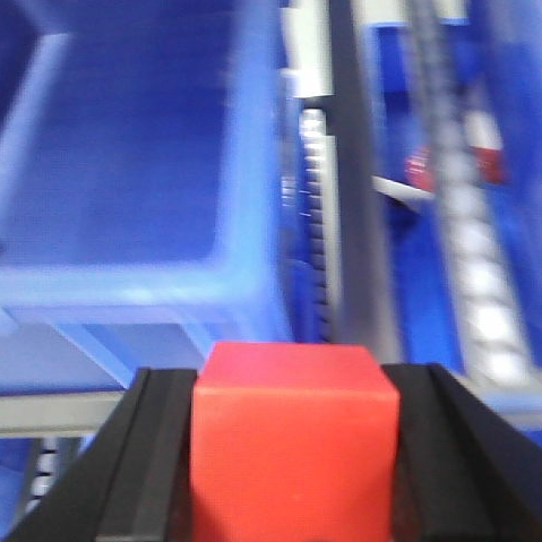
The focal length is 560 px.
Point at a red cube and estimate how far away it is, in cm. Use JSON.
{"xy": [294, 428], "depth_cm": 9.1}
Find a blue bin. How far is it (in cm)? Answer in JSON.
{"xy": [101, 137], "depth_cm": 53.9}
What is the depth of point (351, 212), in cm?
44.7
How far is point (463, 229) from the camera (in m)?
0.442
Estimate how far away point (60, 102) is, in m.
0.581
